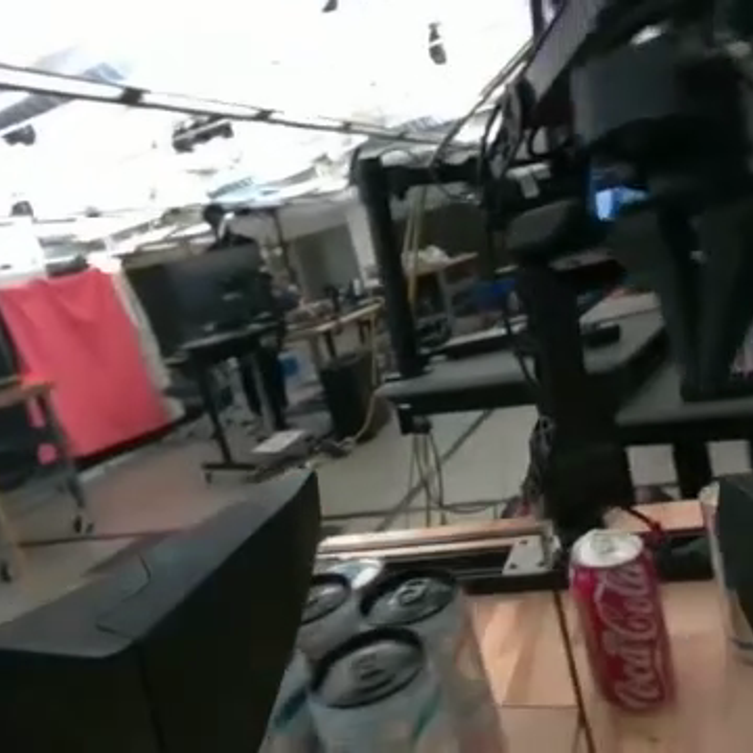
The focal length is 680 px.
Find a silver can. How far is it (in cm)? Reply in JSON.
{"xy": [329, 624], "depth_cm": 35.4}
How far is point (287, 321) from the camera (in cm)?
488.2
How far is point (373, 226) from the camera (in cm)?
120.6
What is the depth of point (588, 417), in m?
0.636
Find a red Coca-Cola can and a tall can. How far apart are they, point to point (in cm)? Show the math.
Red Coca-Cola can: at (611, 572), depth: about 48.1 cm
Tall can: at (375, 691), depth: about 28.0 cm
Difference across the image: about 14.4 cm
Depth difference = 48.1 - 28.0 = 20.1 cm
Straight-line distance = sqrt(difference across the image^2 + depth difference^2) = sqrt(14.4^2 + 20.1^2) = 24.7 cm
